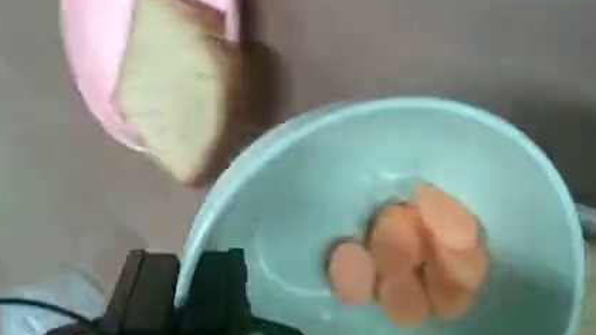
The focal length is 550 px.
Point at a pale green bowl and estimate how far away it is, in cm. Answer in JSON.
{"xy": [307, 185], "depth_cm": 17.3}
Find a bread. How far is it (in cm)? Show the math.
Location: (175, 85)
Endpoints: (159, 161), (195, 2)
Size in pixels = √((195 - 159)² + (161 - 2)²) = 163 px
Physical size ≈ 11.0 cm
Distance = focal length · physical size / size in pixels = 550 · 11.0 / 163 = 37.1 cm
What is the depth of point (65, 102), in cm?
55.0
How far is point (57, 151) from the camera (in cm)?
58.0
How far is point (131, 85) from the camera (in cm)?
40.9
